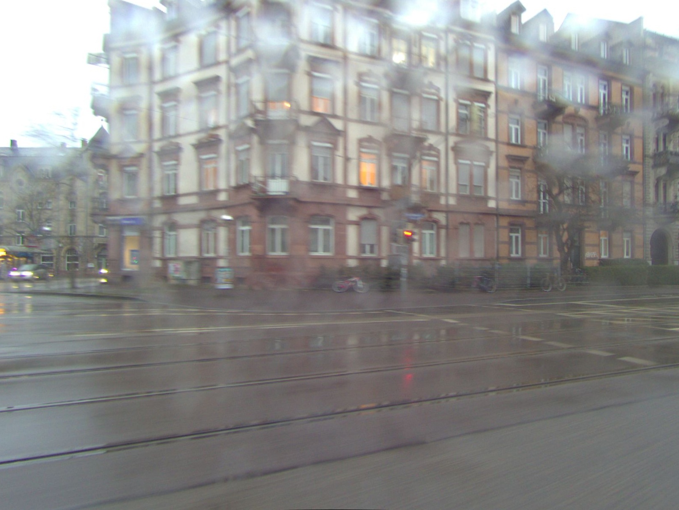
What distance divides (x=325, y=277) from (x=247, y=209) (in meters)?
5.44

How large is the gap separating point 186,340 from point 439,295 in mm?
15322

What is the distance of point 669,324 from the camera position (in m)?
10.2

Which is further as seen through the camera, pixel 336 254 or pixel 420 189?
pixel 420 189

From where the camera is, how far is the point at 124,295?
1901cm

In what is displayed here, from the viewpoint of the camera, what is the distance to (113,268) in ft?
90.1

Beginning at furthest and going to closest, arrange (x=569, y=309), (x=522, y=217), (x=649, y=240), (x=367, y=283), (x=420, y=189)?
(x=649, y=240) → (x=522, y=217) → (x=420, y=189) → (x=367, y=283) → (x=569, y=309)

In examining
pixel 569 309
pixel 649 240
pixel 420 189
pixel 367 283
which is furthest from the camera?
pixel 649 240

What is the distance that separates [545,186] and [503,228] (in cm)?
393

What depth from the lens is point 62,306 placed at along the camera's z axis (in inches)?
942

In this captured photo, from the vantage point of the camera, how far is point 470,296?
60.1 ft

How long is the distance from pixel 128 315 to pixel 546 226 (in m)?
29.1

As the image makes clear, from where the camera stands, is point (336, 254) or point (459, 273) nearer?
point (459, 273)

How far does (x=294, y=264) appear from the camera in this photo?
21.7 metres

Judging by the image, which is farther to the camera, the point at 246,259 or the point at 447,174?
the point at 447,174

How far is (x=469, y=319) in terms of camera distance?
35.7 ft

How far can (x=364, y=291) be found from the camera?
2034 centimetres

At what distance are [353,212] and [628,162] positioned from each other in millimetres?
24165

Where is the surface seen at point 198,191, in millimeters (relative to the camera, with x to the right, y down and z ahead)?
(-8398, -3600, 24834)

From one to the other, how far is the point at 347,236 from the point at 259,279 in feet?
17.5

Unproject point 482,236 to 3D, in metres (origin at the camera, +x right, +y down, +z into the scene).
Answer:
(9.16, -1.10, 26.72)

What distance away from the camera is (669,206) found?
32.6 m

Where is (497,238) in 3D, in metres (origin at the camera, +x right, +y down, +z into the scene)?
(10.30, -1.02, 27.25)
